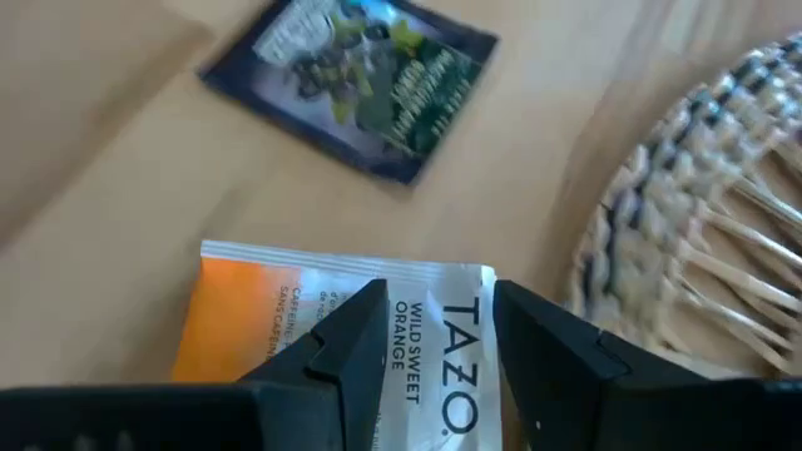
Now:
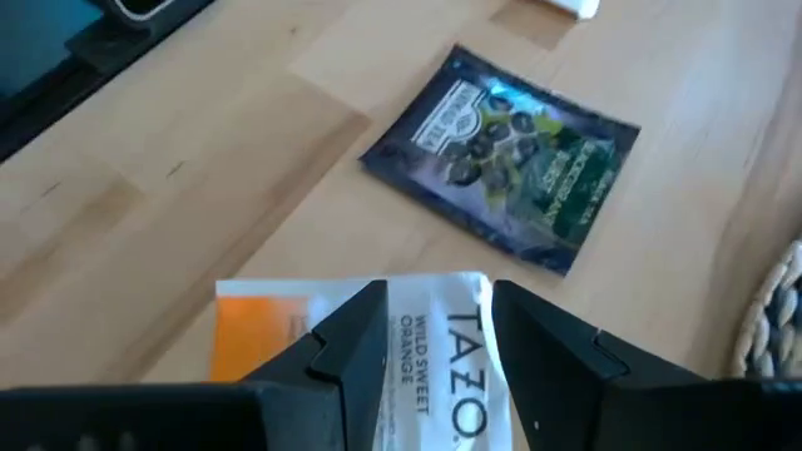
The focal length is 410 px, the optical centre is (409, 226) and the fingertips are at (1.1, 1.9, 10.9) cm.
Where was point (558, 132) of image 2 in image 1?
[415, 42]
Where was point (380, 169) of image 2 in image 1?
[221, 84]
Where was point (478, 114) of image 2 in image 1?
[328, 22]
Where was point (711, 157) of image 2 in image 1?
[571, 66]
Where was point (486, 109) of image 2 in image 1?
[338, 17]
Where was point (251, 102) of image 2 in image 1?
out of view
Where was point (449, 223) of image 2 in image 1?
[295, 139]
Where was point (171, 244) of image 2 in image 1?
out of view
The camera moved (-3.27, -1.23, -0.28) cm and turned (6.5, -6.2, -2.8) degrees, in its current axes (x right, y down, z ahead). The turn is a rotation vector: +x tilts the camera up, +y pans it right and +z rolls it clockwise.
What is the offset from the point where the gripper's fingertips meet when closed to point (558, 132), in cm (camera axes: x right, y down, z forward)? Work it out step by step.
In image 1: (415, 42)
Lens distortion: small
Corrected for the turn = (415, 42) rotated by (-6.5, 6.2, 2.8) degrees = (466, 96)
Shift in x = 466 - 558 = -92 px
Pixels from centre = 466 - 409 = 57 px
Depth = (focal length · move right - pixels from centre · move ahead) / shift = (410 · (-3.27) - 57 · (-0.28)) / (-92) = (-1340.7 - (-15.96)) / (-92) = -1324.74 / (-92) = 14.4 cm
Right of the camera = (x - centre x) · depth / focal length = (558 - 409) · 14.4 / 410 = 5.2 cm
Down from the camera = (y - centre y) · depth / focal length = (132 - 226) · 14.4 / 410 = -3.3 cm
From the fingertips = (right, down, depth) - fingertips = (5.2, -3.3, 14.4) - (1.1, 1.9, 10.9) = (4.1, -5.2, 3.5) cm
Between the fingers? no
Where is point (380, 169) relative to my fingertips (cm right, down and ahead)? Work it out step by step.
In image 1: (221, 84)
Lens distortion: small
Corrected for the turn = (221, 84) rotated by (-6.5, 6.2, 2.8) degrees = (283, 132)
Shift in x = 283 - 380 = -97 px
Pixels from centre = 283 - 409 = -126 px
Depth = (focal length · move right - pixels from centre · move ahead) / shift = (410 · (-3.27) - (-126) · (-0.28)) / (-97) = (-1340.7 - 35.28) / (-97) = -1375.98 / (-97) = 14.2 cm
Right of the camera = (x - centre x) · depth / focal length = (380 - 409) · 14.2 / 410 = -1.0 cm
Down from the camera = (y - centre y) · depth / focal length = (169 - 226) · 14.2 / 410 = -2.0 cm
From the fingertips = (right, down, depth) - fingertips = (-1.0, -2.0, 14.2) - (1.1, 1.9, 10.9) = (-2.1, -3.9, 3.3) cm
Between the fingers? no
